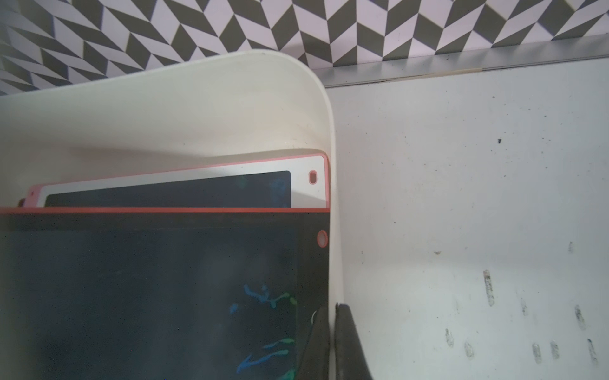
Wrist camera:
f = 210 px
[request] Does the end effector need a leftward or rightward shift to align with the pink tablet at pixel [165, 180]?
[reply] left
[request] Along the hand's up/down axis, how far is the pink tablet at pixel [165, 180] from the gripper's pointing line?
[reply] 0.024 m up
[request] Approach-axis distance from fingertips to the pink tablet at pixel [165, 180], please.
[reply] 0.091 m
